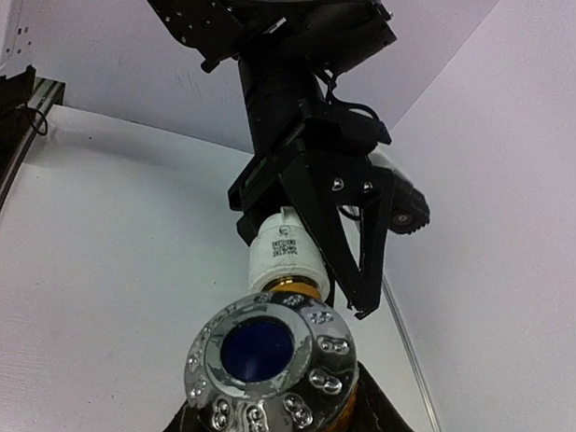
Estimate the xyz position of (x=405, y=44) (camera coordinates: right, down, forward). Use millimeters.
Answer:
(255, -371, 598)

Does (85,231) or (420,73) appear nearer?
(85,231)

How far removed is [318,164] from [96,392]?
1.092ft

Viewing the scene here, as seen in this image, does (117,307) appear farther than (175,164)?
No

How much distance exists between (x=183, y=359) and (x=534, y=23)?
0.870 metres

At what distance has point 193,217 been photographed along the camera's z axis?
511 millimetres

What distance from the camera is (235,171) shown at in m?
0.649

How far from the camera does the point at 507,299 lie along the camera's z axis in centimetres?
46.5

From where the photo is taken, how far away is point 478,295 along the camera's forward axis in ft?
1.690

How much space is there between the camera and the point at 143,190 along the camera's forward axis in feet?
1.604

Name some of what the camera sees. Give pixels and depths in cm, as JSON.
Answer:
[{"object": "knob", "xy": [270, 352], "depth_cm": 7.8}]

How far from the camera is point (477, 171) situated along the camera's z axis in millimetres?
562

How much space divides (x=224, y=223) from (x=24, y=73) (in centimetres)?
39.8

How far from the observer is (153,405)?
0.296 metres

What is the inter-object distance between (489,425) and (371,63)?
0.757 meters

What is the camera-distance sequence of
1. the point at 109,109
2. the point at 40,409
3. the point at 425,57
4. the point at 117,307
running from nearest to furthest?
the point at 40,409 → the point at 117,307 → the point at 109,109 → the point at 425,57

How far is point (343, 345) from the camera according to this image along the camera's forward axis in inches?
3.05

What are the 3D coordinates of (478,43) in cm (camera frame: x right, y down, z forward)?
(43.6, -39.4, 57.4)
